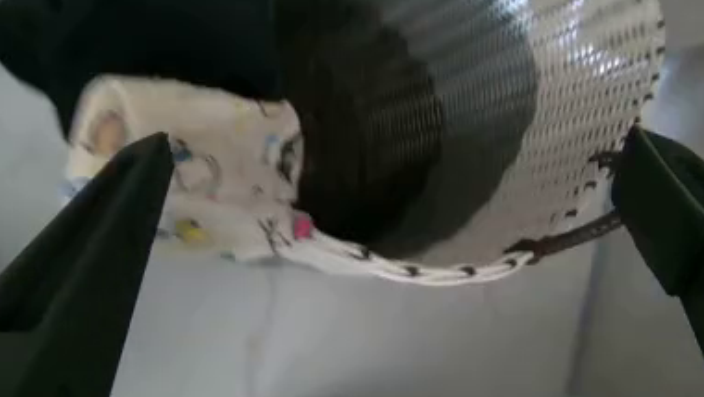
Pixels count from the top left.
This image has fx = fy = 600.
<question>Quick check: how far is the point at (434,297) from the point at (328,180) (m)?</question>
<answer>I get 0.284 meters.</answer>
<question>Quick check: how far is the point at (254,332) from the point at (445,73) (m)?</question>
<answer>I get 0.423 meters.</answer>
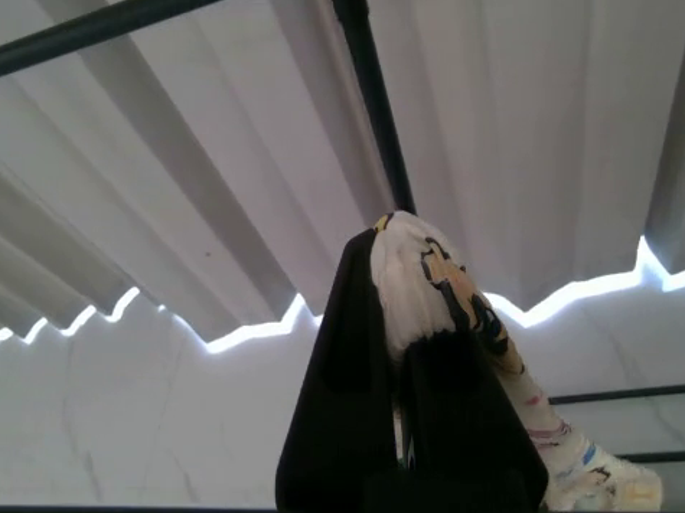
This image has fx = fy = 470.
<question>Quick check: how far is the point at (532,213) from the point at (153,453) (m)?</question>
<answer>I get 1.223 meters.</answer>
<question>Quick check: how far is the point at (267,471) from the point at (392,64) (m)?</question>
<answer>I get 1.030 meters.</answer>
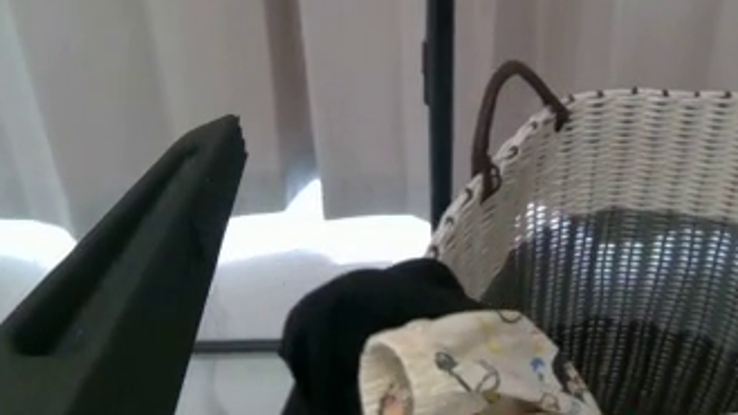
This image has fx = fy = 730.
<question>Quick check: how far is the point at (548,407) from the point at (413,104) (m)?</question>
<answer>I get 0.785 meters.</answer>
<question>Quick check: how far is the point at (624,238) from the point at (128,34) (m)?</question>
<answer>I get 0.756 meters.</answer>
